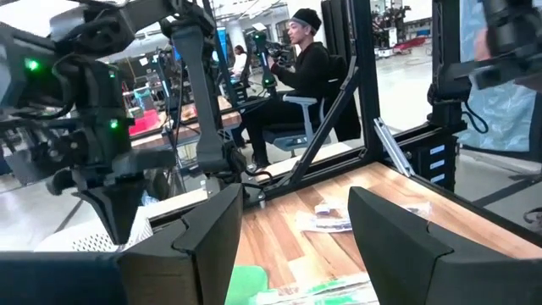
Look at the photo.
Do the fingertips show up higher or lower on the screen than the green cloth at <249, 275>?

higher

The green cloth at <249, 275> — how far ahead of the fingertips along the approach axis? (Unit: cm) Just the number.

24.3

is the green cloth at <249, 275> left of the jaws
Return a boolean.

true

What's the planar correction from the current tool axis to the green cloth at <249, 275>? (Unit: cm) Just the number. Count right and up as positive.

[-4.8, -27.1]

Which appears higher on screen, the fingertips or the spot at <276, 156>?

the spot at <276, 156>

